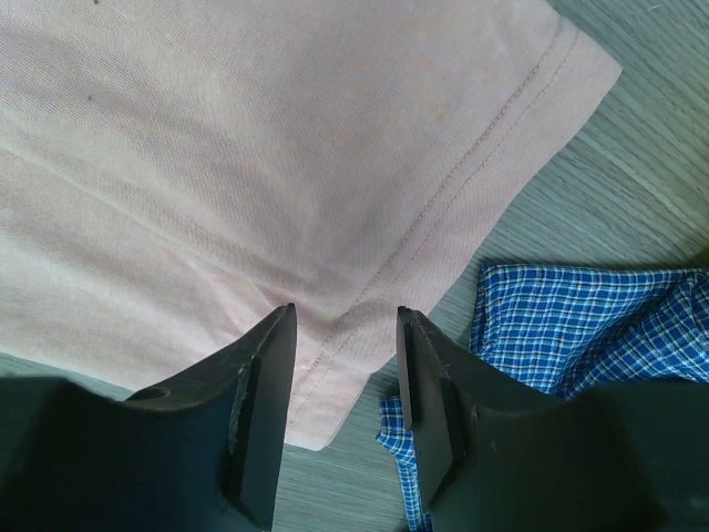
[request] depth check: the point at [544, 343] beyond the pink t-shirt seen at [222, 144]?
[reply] yep
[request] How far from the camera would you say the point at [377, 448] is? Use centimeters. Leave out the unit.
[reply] 24.0
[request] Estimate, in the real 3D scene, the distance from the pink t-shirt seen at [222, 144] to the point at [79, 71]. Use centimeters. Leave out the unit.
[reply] 4.7
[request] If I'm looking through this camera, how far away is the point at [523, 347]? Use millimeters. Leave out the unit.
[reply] 196
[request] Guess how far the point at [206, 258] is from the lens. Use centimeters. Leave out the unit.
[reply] 16.7
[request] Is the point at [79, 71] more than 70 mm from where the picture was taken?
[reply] yep
